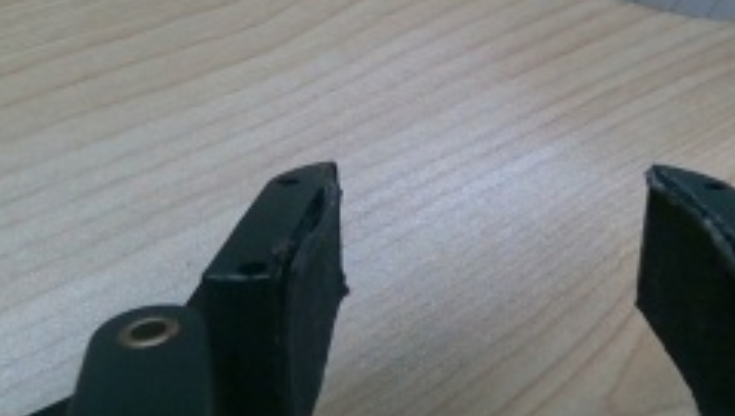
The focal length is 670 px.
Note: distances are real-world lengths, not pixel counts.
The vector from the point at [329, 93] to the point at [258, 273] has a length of 9.1 centimeters.
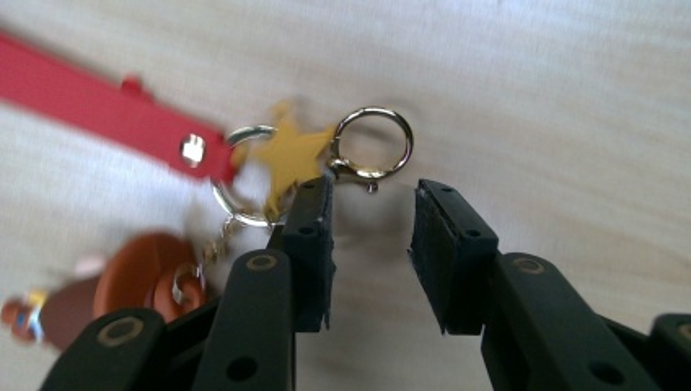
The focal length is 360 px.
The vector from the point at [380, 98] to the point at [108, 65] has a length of 8.1 centimeters.
